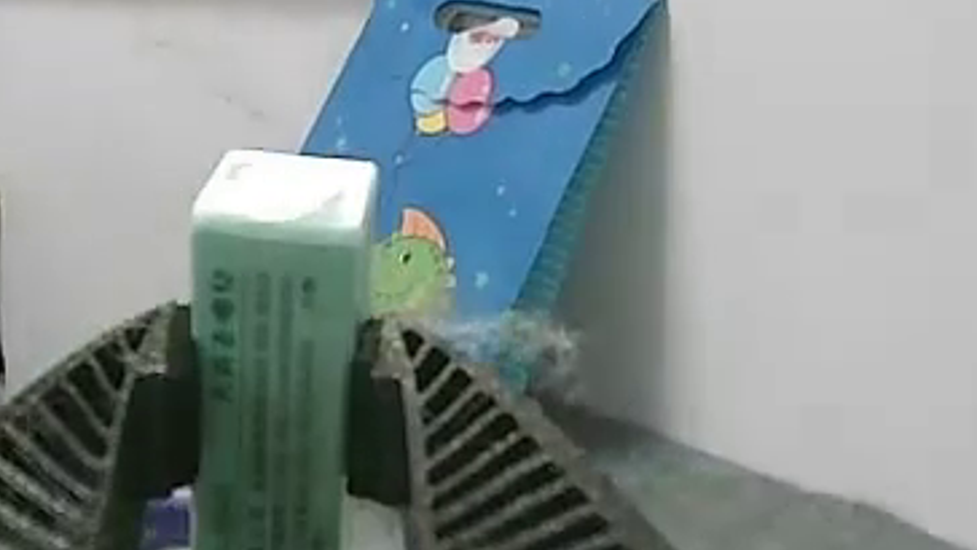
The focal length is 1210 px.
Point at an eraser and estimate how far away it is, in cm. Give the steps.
Position in the image: (277, 457)
Endpoints: (199, 445), (343, 455)
Apparent size = sqrt((343 - 199)^2 + (455 - 445)^2) = 144 px
Real size: about 1.5 cm
Depth = focal length * real size / apparent size = 1210 * 1.5 / 144 = 12.6 cm
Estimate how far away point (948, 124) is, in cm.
47.7
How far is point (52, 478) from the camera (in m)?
0.100
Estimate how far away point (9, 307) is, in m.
1.180
